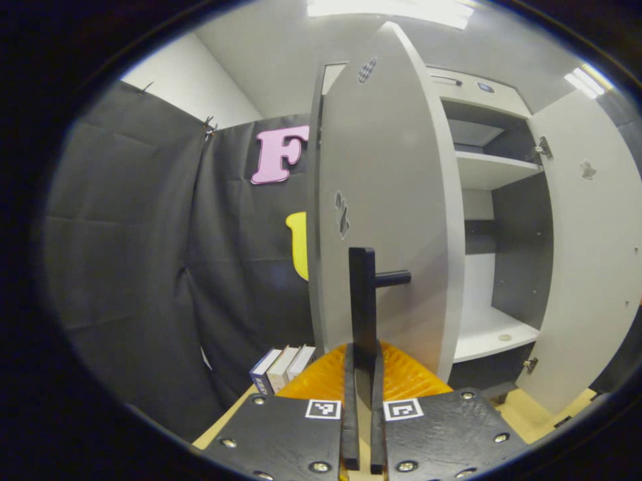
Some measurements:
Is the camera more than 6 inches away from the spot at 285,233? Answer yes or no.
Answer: Yes
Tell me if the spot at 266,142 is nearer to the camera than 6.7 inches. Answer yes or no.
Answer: No
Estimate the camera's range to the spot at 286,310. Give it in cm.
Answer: About 38.2 centimetres
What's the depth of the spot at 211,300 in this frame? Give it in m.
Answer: About 0.400 metres
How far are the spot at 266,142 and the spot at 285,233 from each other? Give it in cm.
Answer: About 21.4 centimetres
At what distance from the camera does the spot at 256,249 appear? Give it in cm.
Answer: About 38.6 centimetres
